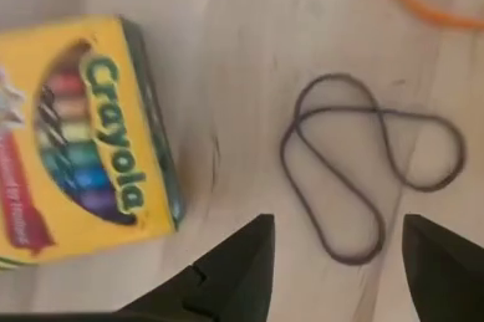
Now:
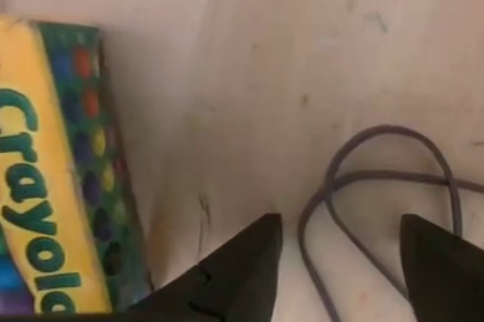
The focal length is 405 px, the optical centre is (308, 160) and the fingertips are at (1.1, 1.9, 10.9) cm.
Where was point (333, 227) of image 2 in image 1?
[303, 147]
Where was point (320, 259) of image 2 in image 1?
[297, 173]
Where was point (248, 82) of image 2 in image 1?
[237, 52]
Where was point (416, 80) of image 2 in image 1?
[345, 44]
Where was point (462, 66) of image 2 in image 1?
[373, 33]
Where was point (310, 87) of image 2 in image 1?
[278, 53]
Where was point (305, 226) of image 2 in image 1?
[284, 147]
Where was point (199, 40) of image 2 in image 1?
[203, 25]
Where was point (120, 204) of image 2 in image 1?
[161, 134]
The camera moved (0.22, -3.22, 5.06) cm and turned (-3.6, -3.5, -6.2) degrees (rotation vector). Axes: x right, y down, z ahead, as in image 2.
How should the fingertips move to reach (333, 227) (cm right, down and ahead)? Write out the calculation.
Same point in image 1: (303, 147)
Lens distortion: small
Without the rotation = (303, 147) rotated by (3.6, 3.5, 6.2) degrees = (331, 122)
Disparity in y = 122 - 227 = -105 px
Pixels from centre = 122 - 160 = -38 px
Depth = (focal length * move down - pixels from centre * move ahead) / disparity = (405 * (-3.22) - (-38) * 5.06) / (-105) = (-1304.1 - (-192.28)) / (-105) = -1111.82 / (-105) = 10.6 cm
Right of the camera = (x - centre x) * depth / focal length = (333 - 308) * 10.6 / 405 = 0.7 cm
Down from the camera = (y - centre y) * depth / focal length = (227 - 160) * 10.6 / 405 = 1.8 cm
From the fingertips = (right, down, depth) - fingertips = (0.7, 1.8, 10.6) - (1.1, 1.9, 10.9) = (-0.4, -0.1, -0.3) cm
Would closing now pinch that exact spot? yes
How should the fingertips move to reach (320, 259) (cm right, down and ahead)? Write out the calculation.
Same point in image 1: (297, 173)
Lens distortion: small
Without the rotation = (297, 173) rotated by (3.6, 3.5, 6.2) degrees = (322, 148)
Disparity in y = 148 - 259 = -111 px
Pixels from centre = 148 - 160 = -12 px
Depth = (focal length * move down - pixels from centre * move ahead) / disparity = (405 * (-3.22) - (-12) * 5.06) / (-111) = (-1304.1 - (-60.72)) / (-111) = -1243.38 / (-111) = 11.2 cm
Right of the camera = (x - centre x) * depth / focal length = (320 - 308) * 11.2 / 405 = 0.3 cm
Down from the camera = (y - centre y) * depth / focal length = (259 - 160) * 11.2 / 405 = 2.7 cm
From the fingertips = (right, down, depth) - fingertips = (0.3, 2.7, 11.2) - (1.1, 1.9, 10.9) = (-0.8, 0.8, 0.3) cm
Would closing now pinch that exact spot? yes
